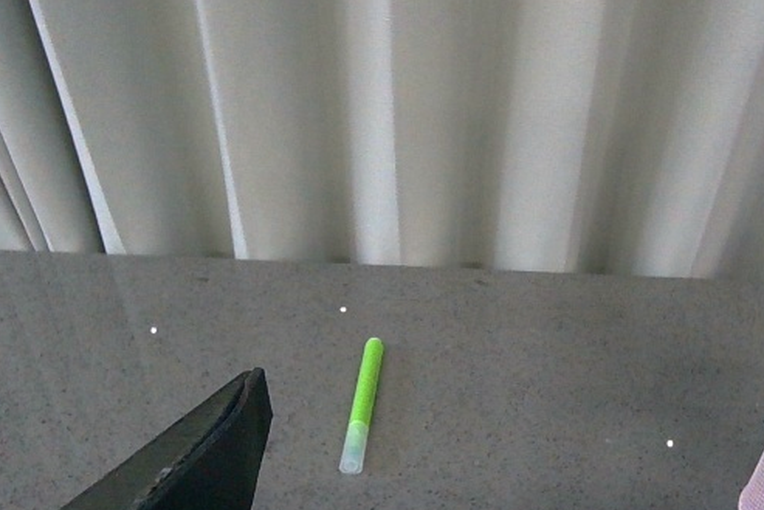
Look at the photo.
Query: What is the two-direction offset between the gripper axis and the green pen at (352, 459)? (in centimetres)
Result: left: 8.1 centimetres and down: 26.4 centimetres
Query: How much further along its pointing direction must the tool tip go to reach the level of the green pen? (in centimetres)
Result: 23.0 centimetres
